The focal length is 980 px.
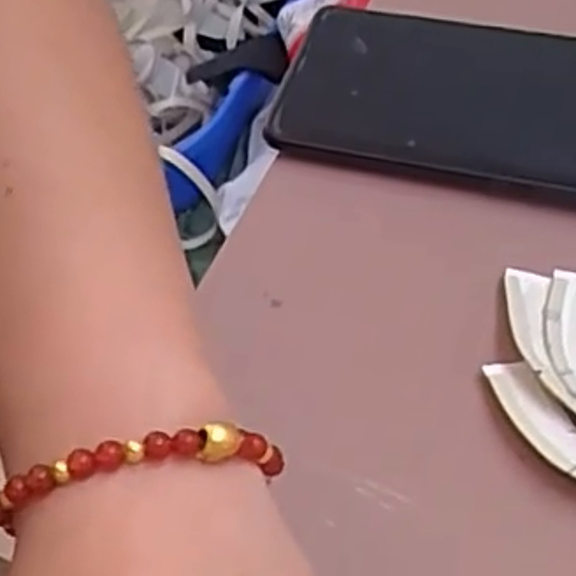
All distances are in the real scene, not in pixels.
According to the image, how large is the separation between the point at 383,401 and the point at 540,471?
5.5 cm

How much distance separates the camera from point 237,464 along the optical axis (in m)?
0.216

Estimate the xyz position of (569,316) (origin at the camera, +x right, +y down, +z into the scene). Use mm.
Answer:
(91, 9, 315)

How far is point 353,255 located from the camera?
348 mm

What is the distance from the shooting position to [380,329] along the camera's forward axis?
332mm

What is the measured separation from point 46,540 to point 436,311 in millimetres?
168

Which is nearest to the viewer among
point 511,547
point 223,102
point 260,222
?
point 511,547

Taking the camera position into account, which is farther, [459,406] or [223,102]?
[223,102]

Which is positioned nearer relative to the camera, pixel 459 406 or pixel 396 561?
pixel 396 561

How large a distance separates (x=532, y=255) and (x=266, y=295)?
93 mm

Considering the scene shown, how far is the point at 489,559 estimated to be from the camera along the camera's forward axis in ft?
0.907

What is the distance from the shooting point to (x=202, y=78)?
1126mm

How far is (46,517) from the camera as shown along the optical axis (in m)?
0.204

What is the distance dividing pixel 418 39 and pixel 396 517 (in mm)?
196

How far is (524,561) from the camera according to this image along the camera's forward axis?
0.275 m

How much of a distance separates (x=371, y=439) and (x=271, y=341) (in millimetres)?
52

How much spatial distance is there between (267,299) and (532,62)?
0.138 meters

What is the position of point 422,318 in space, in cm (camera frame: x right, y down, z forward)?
(4.5, 1.0, 32.9)

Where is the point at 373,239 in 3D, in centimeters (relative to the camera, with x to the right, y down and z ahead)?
(3.0, -1.7, 35.0)

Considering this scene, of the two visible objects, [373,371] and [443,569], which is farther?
[373,371]

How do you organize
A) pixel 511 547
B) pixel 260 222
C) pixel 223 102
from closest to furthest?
pixel 511 547 → pixel 260 222 → pixel 223 102

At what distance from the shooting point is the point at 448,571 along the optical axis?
0.277m

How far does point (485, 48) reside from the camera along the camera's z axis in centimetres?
38.5
